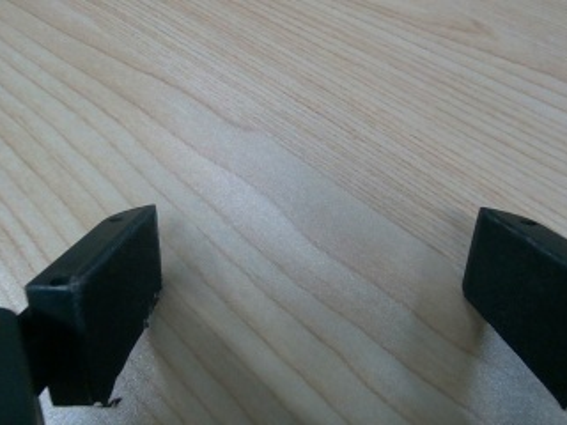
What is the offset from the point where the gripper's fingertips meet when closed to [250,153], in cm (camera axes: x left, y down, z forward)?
(1.6, -2.5, 0.9)

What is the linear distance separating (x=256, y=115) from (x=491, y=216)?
0.078 meters

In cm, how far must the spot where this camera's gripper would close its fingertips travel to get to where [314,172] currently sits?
2.0

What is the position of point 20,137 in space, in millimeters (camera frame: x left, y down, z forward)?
(86, -25, 123)

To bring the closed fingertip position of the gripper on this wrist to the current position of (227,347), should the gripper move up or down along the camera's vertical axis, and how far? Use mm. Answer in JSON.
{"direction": "down", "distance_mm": 27}

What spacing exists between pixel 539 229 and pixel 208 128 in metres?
0.095

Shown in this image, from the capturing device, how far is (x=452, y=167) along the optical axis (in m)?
0.121

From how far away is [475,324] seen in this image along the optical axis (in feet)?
0.325

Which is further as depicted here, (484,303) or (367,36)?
(367,36)

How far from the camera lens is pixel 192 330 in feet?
0.318

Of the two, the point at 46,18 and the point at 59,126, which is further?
the point at 46,18

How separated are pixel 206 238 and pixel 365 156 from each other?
0.182 feet

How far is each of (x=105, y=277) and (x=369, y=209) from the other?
7.4cm

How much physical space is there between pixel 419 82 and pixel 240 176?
0.239 feet

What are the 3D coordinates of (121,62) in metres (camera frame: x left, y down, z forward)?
(0.059, -0.055, 0.139)

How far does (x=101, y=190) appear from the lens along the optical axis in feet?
0.375

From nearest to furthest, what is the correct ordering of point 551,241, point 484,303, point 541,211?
point 551,241, point 484,303, point 541,211

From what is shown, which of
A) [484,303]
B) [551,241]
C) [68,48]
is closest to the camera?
[551,241]

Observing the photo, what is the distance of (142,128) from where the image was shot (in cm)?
12.5

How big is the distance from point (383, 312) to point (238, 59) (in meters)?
0.101

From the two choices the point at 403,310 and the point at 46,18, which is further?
the point at 46,18

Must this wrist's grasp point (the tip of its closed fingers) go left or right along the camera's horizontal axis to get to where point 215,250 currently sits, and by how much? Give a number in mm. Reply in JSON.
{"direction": "left", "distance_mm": 25}

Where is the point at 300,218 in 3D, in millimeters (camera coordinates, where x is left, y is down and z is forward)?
(-5, 2, 112)

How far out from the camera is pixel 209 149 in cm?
12.2

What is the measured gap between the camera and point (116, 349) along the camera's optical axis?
70 mm

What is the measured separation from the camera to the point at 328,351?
9.5 centimetres

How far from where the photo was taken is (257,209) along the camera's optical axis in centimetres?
11.3
